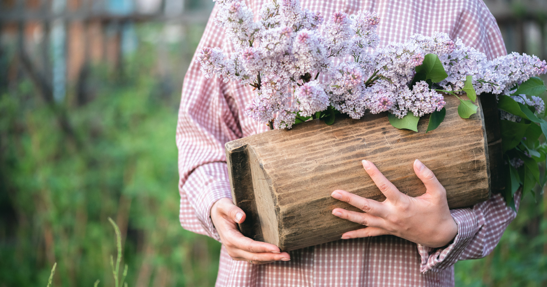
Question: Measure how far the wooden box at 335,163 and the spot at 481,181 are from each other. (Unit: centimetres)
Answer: Measured in 3D, the distance from the wooden box at 335,163 to the spot at 481,181 is 20.8 centimeters.

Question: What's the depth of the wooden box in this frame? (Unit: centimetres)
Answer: The distance between the lens and the wooden box is 60.9 centimeters.

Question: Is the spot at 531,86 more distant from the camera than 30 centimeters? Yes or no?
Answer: yes

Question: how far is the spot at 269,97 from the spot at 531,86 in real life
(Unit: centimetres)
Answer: The Euclidean distance from the spot at 531,86 to the spot at 269,97 measures 38.9 centimeters.

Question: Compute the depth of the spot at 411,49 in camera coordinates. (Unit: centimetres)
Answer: The distance from the camera to the spot at 411,49 is 58.5 centimeters.

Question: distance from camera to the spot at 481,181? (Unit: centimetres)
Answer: Along the camera's viewing axis, the spot at 481,181 is 64.3 centimeters out.

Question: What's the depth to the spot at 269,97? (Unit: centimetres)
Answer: The distance from the camera to the spot at 269,97 is 56.4 centimeters.

